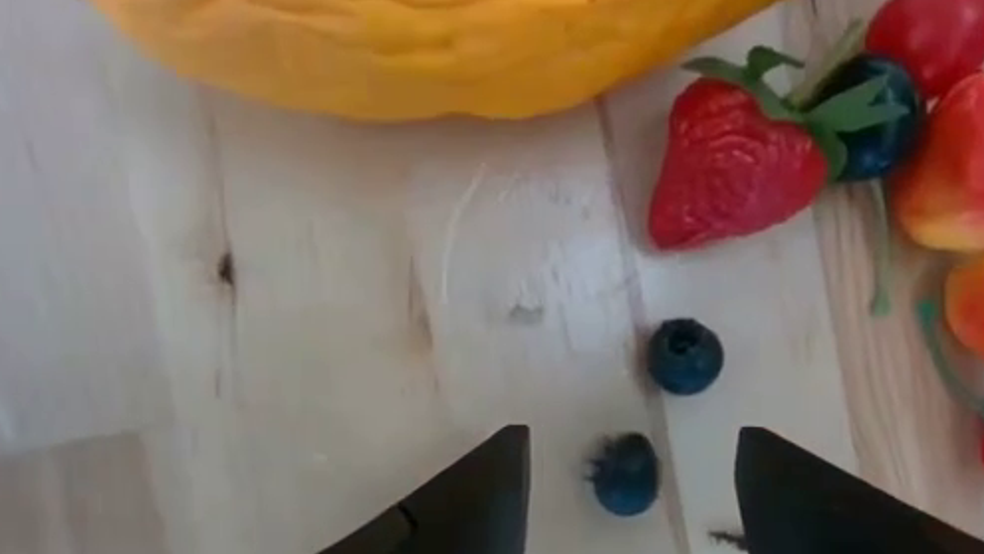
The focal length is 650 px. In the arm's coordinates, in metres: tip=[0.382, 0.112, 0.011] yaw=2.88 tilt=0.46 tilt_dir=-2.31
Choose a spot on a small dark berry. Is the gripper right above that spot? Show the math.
Small dark berry: at (685, 348)
Going straight down, the gripper lands at: (599, 439)
Error right in the image: about 0.015 m
Error up in the image: about 0.018 m
Image right, in the arm's axes = (cos(yaw), sin(yaw)) = (cos(2.88), sin(2.88)) = (-0.966, 0.259)
Image up, in the arm's axes = (-sin(yaw), cos(yaw)) = (-0.259, -0.966)
Move = error right * image right + error up * image up = 0.015 * (-0.966, 0.259) + 0.018 * (-0.259, -0.966) = (-0.019, -0.014) m
Goal = tip + move = (0.382, 0.112) + (-0.019, -0.014) = (0.363, 0.098) m
Length of the move = sqrt((-0.019)^2 + (-0.014)^2) = 0.024 m
Lined up (within 0.02 m)? 0.024 >= 0.02, so no
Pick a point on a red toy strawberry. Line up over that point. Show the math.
Red toy strawberry: at (756, 151)
Going straight down, the gripper lands at: (599, 439)
Error right in the image: about 0.021 m
Error up in the image: about 0.052 m
Image right, in the arm's axes = (cos(yaw), sin(yaw)) = (cos(2.88), sin(2.88)) = (-0.966, 0.259)
Image up, in the arm's axes = (-sin(yaw), cos(yaw)) = (-0.259, -0.966)
Move = error right * image right + error up * image up = 0.021 * (-0.966, 0.259) + 0.052 * (-0.259, -0.966) = (-0.034, -0.045) m
Goal = tip + move = (0.382, 0.112) + (-0.034, -0.045) = (0.348, 0.067) m
Length of the move = sqrt((-0.034)^2 + (-0.045)^2) = 0.056 m
Already lined up (within 0.02 m)? 0.056 >= 0.02, so no
